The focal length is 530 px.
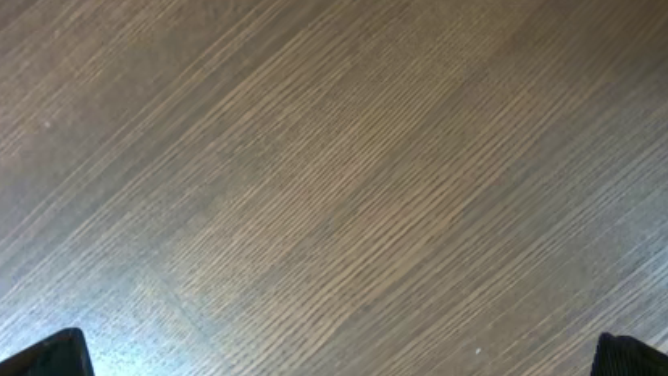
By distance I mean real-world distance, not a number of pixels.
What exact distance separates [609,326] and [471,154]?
0.117 m

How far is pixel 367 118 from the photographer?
11.46 inches

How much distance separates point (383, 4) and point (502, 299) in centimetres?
17.6

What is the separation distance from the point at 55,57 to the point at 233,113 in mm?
115

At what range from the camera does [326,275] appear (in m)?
0.295

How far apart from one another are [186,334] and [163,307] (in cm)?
2.0

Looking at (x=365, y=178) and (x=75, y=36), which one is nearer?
(x=365, y=178)

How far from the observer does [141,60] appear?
0.308 meters

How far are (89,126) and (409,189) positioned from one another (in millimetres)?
191

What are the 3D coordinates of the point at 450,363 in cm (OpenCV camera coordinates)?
(6.4, 9.5, 28.6)

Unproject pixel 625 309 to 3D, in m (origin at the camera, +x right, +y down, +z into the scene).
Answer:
(0.155, 0.064, 0.274)

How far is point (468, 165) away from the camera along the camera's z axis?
28.4cm

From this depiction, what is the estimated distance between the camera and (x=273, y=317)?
299 millimetres

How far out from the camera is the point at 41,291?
317 millimetres

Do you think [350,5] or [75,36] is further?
[75,36]

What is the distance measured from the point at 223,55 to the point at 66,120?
0.102 meters

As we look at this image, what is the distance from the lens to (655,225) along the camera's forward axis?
27.2cm

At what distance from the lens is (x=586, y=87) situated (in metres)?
0.275

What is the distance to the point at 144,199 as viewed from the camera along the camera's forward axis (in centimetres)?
30.8

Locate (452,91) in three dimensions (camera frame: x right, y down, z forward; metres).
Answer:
(0.066, -0.054, 0.285)
